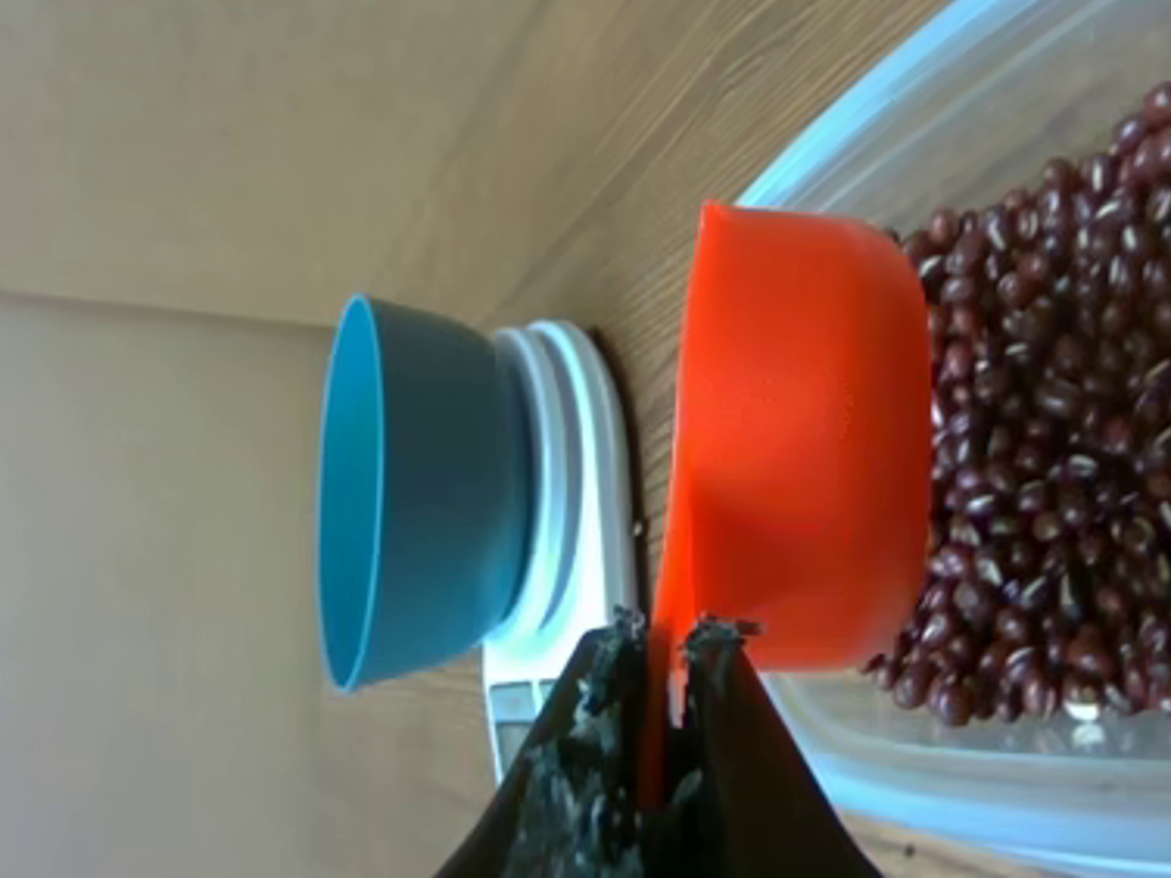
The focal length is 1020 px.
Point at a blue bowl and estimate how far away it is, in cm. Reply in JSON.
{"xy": [421, 552], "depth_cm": 37.1}
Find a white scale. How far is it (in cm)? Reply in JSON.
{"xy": [580, 580], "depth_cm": 40.3}
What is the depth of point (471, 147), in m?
0.714
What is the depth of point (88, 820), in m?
1.016
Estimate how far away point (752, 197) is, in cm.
20.0
